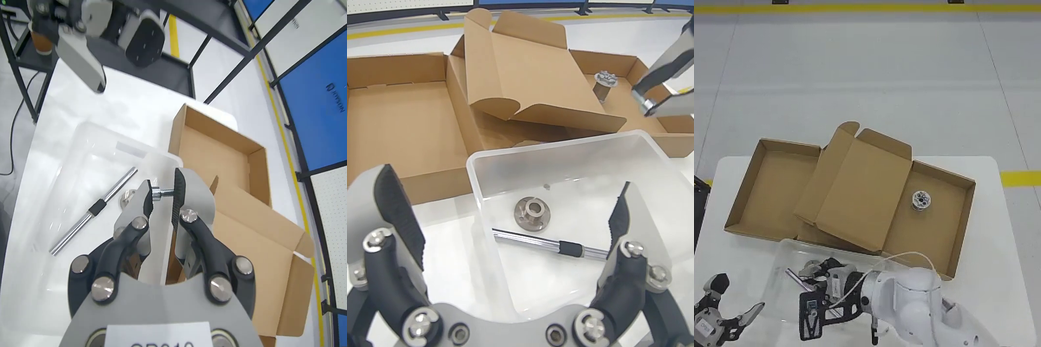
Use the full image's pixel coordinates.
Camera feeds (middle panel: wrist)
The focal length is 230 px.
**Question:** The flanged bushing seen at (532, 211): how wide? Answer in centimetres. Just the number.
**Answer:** 5.6

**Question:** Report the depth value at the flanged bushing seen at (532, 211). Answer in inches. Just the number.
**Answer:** 14.2

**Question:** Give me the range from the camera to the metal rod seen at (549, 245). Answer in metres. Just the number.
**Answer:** 0.335

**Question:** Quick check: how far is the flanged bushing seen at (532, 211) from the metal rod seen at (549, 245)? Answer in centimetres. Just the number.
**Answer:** 5.6

